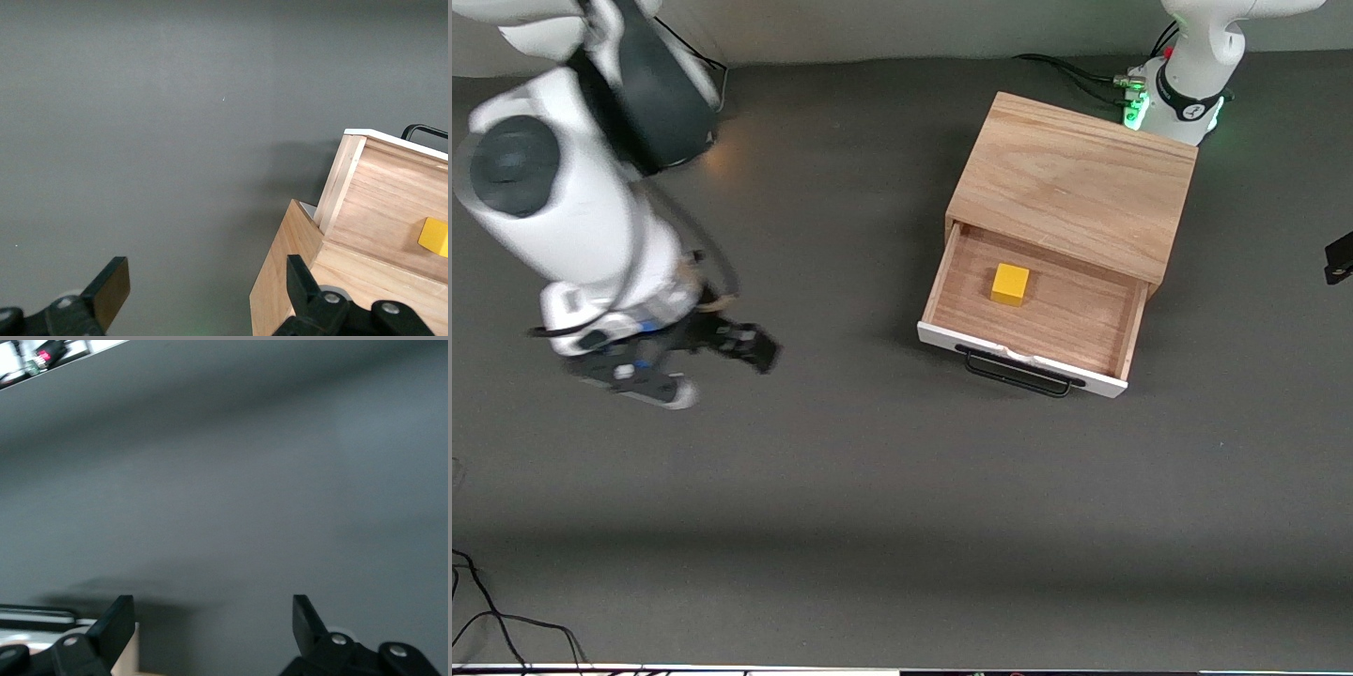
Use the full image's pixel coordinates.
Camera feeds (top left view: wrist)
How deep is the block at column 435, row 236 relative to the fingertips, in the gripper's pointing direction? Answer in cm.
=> ~25.6 centimeters
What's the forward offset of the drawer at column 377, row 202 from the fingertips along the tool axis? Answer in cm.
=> ~28.9 centimeters
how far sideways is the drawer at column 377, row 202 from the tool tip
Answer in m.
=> 0.264 meters to the right
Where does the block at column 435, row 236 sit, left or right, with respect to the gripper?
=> right
